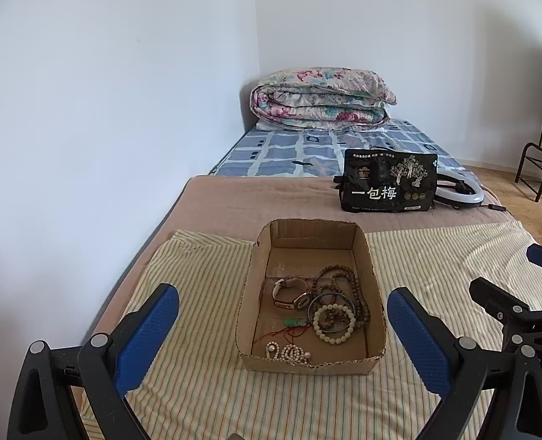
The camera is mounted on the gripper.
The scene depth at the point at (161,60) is 49.7 centimetres.
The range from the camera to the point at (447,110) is 141.6 centimetres.
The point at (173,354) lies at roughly 30.5 centimetres from the camera.
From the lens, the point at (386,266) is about 42.2 centimetres away.
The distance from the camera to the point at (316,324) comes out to 32.4 centimetres.
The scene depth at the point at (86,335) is 32.5 centimetres.
